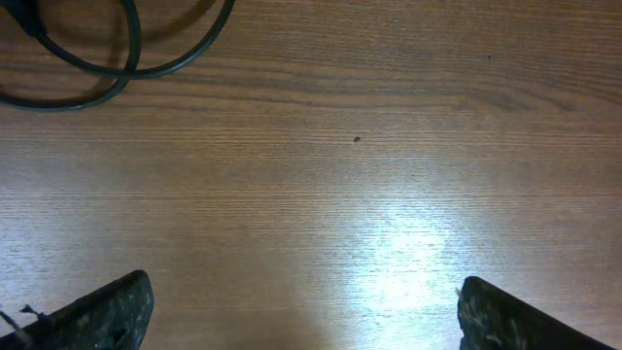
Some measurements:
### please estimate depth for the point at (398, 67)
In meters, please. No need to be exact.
0.23 meters

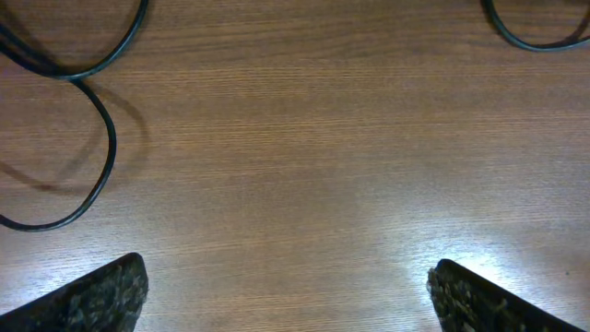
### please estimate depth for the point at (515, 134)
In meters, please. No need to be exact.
0.30 meters

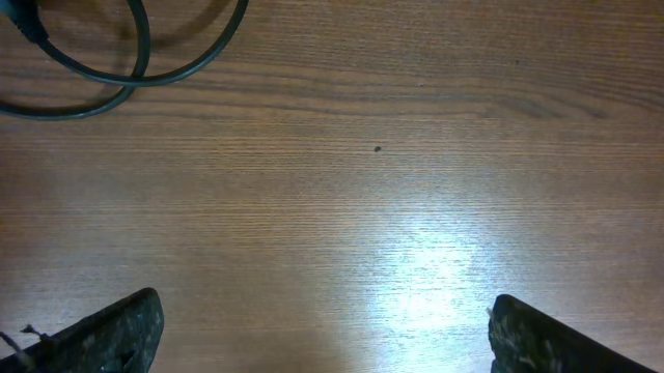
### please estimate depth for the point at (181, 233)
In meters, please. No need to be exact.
0.25 meters

